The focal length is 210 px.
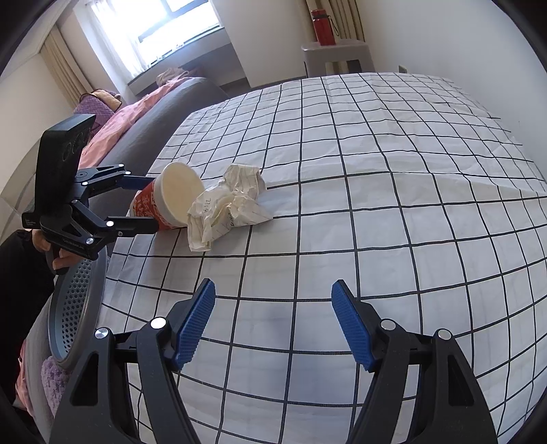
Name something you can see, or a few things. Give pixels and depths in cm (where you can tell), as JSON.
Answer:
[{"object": "grey perforated round bin", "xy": [74, 307]}, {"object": "paper", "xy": [228, 205], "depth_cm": 18.2}, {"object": "cup", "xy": [174, 194], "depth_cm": 19.0}, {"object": "red bottle", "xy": [323, 22]}, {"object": "pink blanket", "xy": [136, 113], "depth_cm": 63.9}, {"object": "grey stool", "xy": [336, 55], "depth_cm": 59.1}]

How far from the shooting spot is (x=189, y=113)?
2.488ft

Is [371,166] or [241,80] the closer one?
[371,166]

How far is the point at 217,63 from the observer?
1.677 metres

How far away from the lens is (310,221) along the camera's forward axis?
184 mm

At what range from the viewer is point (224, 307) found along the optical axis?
0.533ft

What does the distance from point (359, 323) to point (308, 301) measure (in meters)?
0.072

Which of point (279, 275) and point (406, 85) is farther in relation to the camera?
point (406, 85)

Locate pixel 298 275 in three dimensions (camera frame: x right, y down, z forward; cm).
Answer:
(1.9, 3.6, 16.0)

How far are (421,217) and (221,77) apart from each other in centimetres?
249.3

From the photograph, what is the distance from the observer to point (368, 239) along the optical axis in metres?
0.157

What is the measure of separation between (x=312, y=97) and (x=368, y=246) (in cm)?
30.9

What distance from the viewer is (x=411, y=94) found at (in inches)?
10.48

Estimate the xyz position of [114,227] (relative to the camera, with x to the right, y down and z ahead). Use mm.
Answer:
(-141, -1, 146)

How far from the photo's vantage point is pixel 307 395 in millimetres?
106

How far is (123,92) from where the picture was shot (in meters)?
1.597

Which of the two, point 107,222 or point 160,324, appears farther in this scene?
point 107,222

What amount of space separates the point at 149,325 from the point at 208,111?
0.500 m
